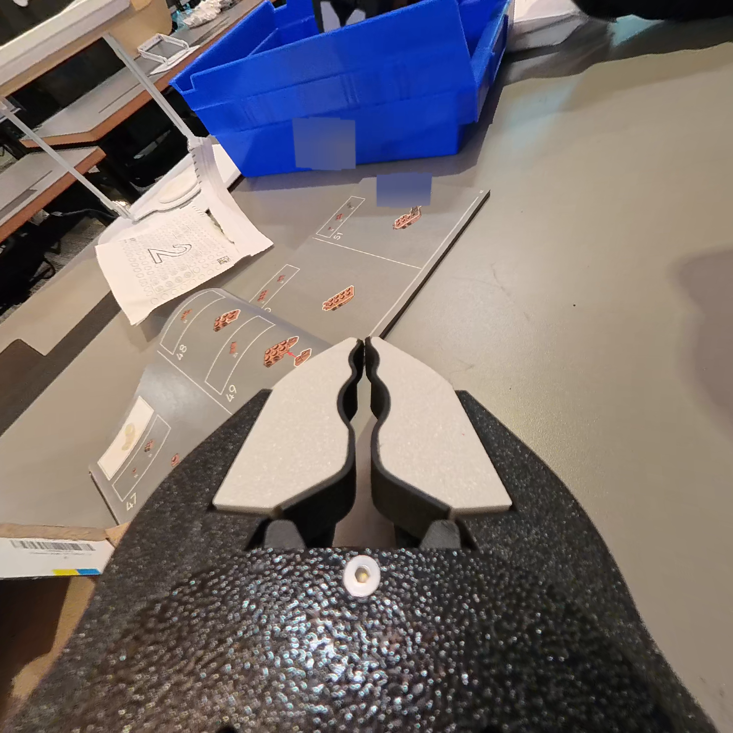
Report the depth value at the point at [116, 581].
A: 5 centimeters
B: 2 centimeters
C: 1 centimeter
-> A
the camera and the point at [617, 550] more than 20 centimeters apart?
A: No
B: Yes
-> A
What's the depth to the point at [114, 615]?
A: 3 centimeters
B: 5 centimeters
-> B
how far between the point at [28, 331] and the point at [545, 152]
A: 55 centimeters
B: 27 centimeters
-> A
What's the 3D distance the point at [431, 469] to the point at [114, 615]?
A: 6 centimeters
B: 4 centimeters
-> A
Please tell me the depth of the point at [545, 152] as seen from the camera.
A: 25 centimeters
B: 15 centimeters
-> A
